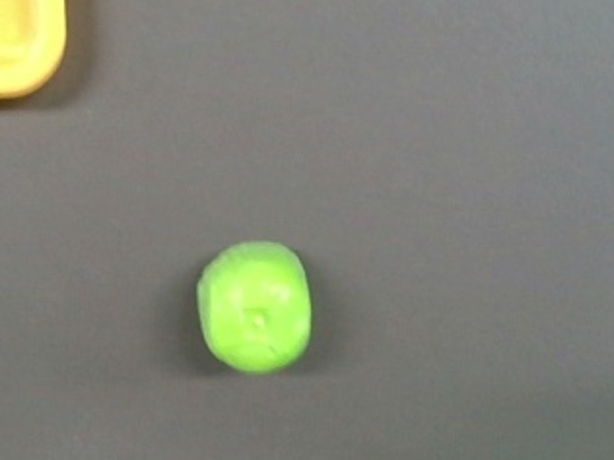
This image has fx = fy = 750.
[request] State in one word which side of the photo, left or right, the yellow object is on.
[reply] Left
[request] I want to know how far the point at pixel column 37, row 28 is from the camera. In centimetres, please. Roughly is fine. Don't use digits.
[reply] Forty-two centimetres
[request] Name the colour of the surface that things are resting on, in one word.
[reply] Grey
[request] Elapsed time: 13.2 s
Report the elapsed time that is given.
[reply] The elapsed time is 13.2 s.
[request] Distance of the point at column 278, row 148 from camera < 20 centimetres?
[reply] No
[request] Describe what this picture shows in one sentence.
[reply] A bright green, rounded object sits on a plain grey surface, with the corner of a yellow object visible at the top left.
